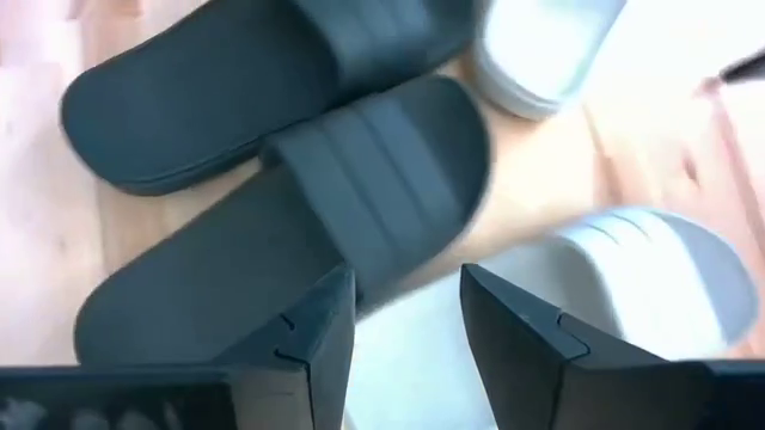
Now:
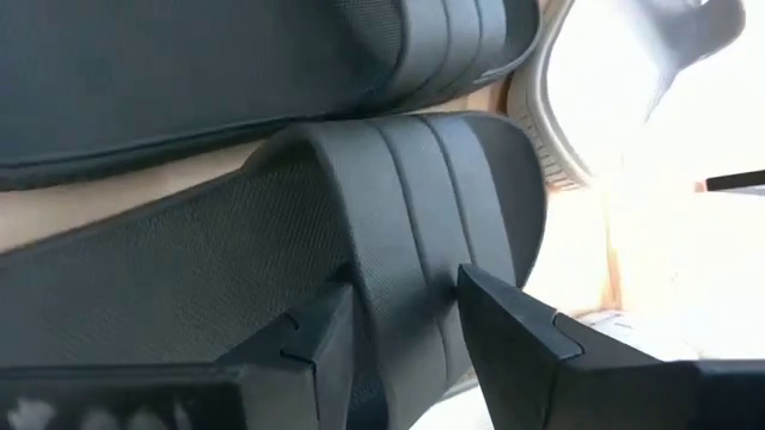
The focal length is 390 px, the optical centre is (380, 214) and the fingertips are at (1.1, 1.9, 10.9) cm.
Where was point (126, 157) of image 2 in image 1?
[205, 167]
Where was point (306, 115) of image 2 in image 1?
[306, 116]
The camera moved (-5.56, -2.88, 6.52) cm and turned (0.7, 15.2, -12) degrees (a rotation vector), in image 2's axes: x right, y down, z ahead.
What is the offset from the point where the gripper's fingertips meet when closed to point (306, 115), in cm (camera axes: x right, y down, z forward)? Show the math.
In image 1: (306, 116)
Lens distortion: small
Without the rotation = (306, 116) rotated by (-0.7, -15.2, 12) degrees = (216, 87)
Parallax in x = 216 - 306 = -90 px
Pixels from centre = 216 - 380 = -164 px
Depth = (focal length × move right - pixels from centre × move ahead) / parallax = (390 × (-5.56) - (-164) × 6.52) / (-90) = (-2168.4 - (-1069.28)) / (-90) = -1099.12 / (-90) = 12.2 cm
Right of the camera = (x - centre x) × depth / focal length = (306 - 380) × 12.2 / 390 = -2.3 cm
Down from the camera = (y - centre y) × depth / focal length = (115 - 214) × 12.2 / 390 = -3.1 cm
From the fingertips = (right, down, depth) - fingertips = (-2.3, -3.1, 12.2) - (1.1, 1.9, 10.9) = (-3.4, -5.0, 1.3) cm
Between the fingers? no
